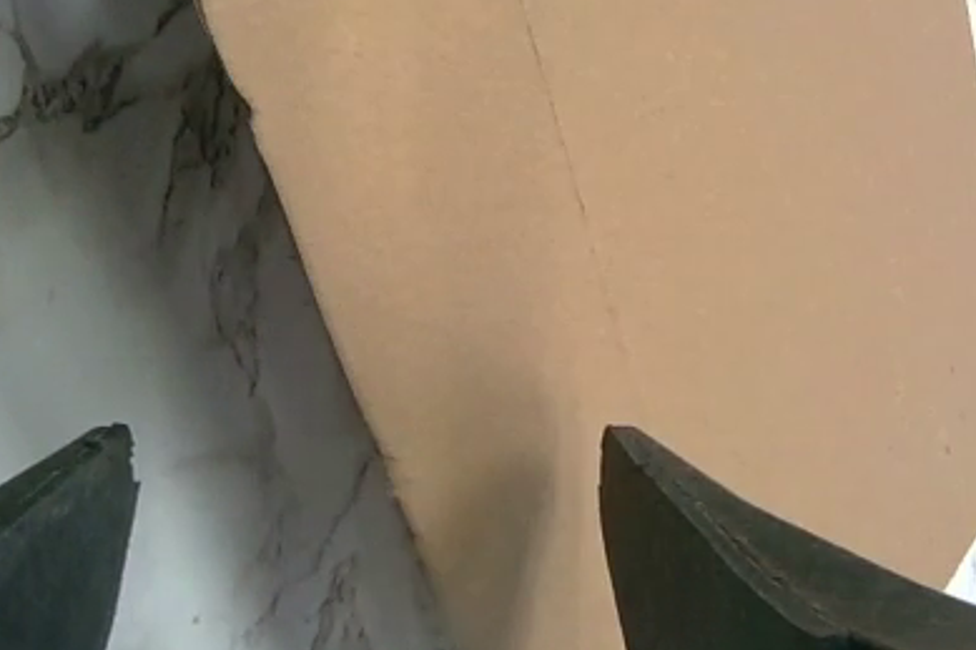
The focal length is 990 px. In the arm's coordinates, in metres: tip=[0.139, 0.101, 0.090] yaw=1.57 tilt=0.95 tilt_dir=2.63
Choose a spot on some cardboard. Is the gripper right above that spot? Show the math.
Cardboard: at (585, 13)
Spot straight below the gripper: (363, 452)
Gap right in the picture ≈ 0.048 m
Gap up in the picture ≈ 0.071 m
Picture right, in the arm's axes = (cos(yaw), sin(yaw)) = (cos(1.57), sin(1.57)) = (0.001, 1.000)
Picture up, in the arm's axes = (-sin(yaw), cos(yaw)) = (-1.000, 0.001)
Move = gap right × picture right + gap up × picture up = 0.048 × (0.001, 1.000) + 0.071 × (-1.000, 0.001) = (-0.071, 0.048) m
Target = tip + move = (0.139, 0.101) + (-0.071, 0.048) = (0.068, 0.149) m
Length of the move = √((-0.071)² + 0.048²) = 0.086 m
Lined up (within 0.02 m)? 0.086 ≥ 0.02, so no
